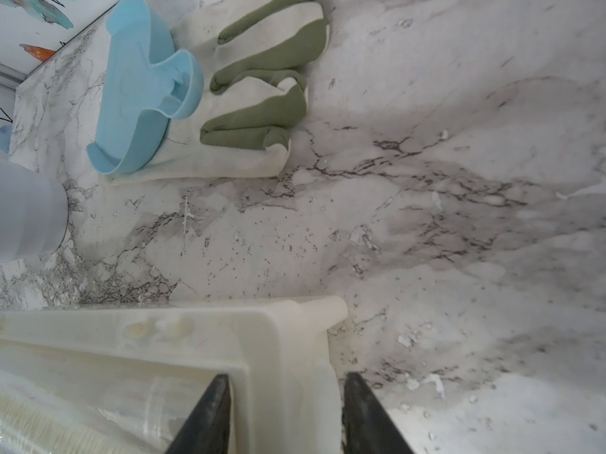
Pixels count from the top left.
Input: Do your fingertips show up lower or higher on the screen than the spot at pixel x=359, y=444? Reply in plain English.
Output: In the camera image, the fingertips appear higher than the spot at pixel x=359, y=444.
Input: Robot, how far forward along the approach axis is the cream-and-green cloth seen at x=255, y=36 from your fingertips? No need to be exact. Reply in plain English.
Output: I'd say 16 cm.
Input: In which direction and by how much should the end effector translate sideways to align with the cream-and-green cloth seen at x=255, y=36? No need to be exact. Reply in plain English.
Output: Roughly 2 cm to the left.
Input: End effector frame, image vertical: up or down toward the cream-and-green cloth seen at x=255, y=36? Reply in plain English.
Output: Camera frame says up.
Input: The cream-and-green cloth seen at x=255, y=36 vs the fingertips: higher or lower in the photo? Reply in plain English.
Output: In the photo, the cream-and-green cloth seen at x=255, y=36 appears higher than the fingertips.
